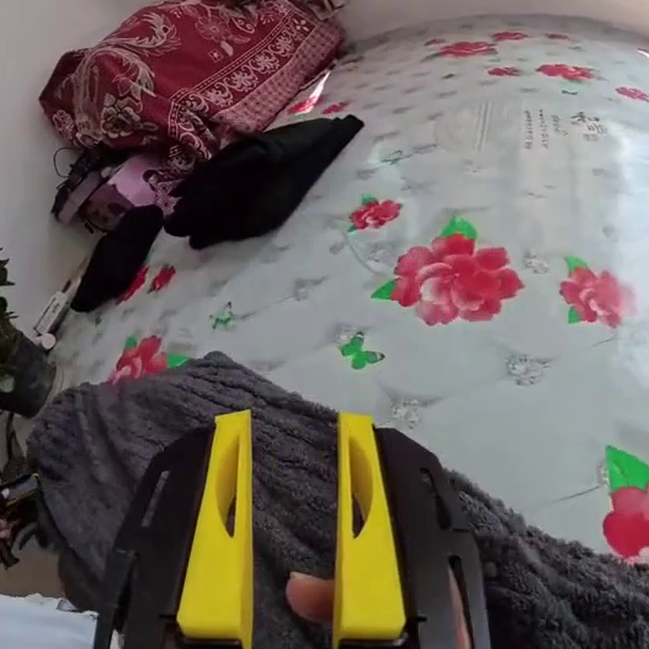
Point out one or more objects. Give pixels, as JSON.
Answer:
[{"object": "pants", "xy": [568, 622]}]

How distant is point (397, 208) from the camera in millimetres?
467

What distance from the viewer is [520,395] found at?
253 millimetres

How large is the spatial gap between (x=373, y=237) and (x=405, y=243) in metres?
0.049

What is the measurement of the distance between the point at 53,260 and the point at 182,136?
1.934 ft

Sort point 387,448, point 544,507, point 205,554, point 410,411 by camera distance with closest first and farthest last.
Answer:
point 205,554, point 387,448, point 544,507, point 410,411

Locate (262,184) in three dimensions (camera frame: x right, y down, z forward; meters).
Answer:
(-0.090, -0.227, 0.539)

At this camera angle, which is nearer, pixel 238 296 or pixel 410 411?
pixel 410 411

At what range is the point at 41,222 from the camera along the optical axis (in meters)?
0.888

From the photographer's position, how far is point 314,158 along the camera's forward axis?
0.590m

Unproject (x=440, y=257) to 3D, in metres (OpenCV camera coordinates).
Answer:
(0.127, -0.077, 0.379)

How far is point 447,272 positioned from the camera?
362 millimetres

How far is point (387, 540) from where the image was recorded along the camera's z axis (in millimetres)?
66

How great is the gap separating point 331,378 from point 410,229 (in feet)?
0.712

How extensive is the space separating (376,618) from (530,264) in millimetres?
360

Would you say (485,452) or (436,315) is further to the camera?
(436,315)

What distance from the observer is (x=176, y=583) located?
2.01 inches

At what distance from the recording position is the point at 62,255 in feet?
3.125
